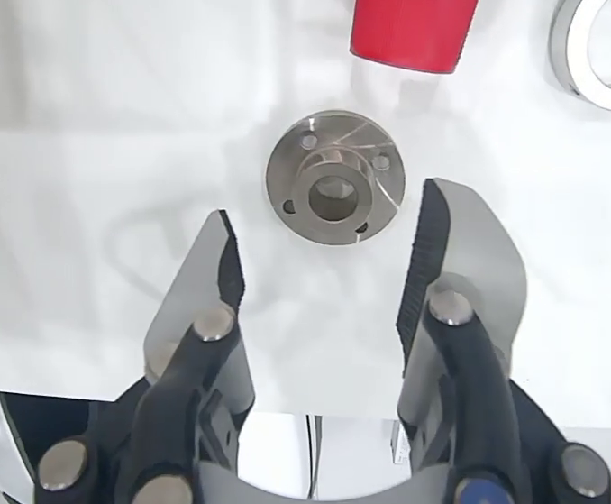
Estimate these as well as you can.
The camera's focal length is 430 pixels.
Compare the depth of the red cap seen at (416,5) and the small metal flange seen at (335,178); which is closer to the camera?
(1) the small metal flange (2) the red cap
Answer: (2)
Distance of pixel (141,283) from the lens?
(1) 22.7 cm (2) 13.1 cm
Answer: (1)
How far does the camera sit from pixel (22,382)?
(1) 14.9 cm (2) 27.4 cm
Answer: (2)
